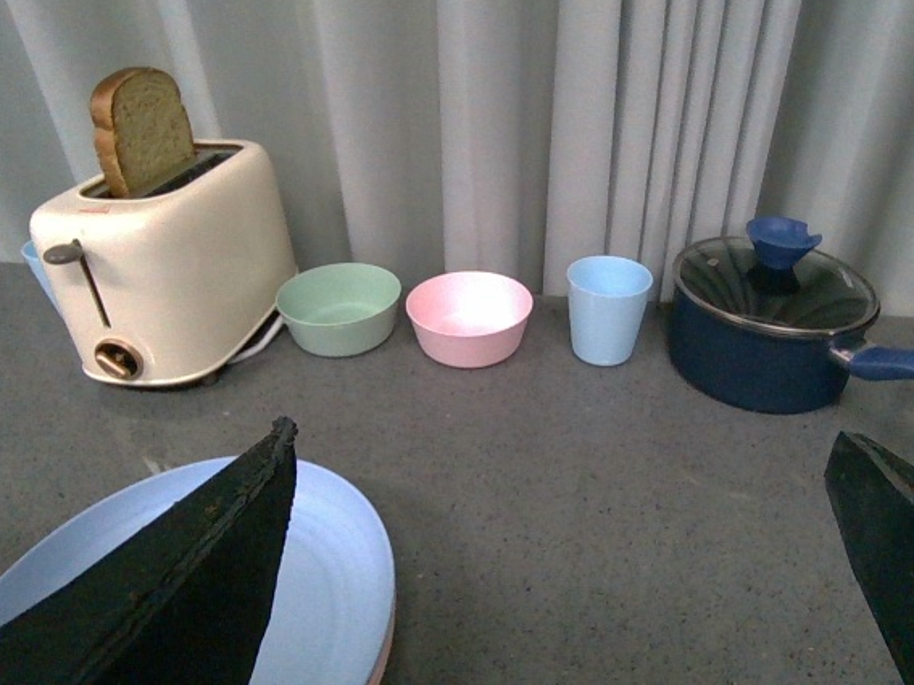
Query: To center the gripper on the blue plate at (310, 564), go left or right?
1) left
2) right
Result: 1)
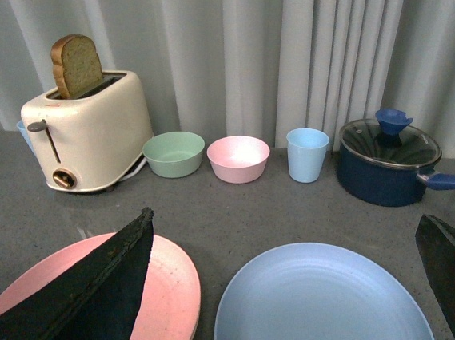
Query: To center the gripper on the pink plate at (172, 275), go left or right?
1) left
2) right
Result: 1)
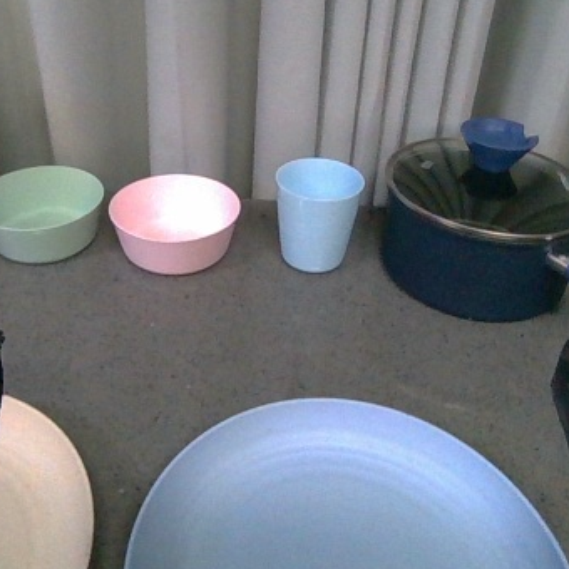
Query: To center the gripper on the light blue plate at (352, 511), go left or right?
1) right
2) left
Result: 1)
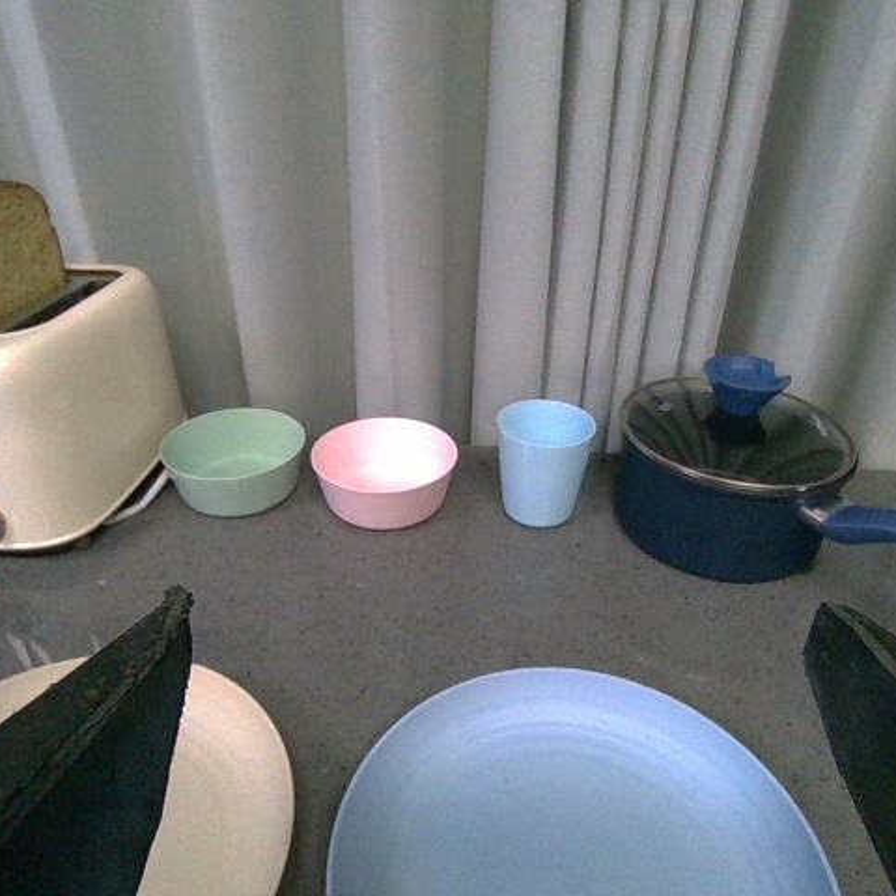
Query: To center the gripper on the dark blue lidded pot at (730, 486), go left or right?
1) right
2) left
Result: 1)
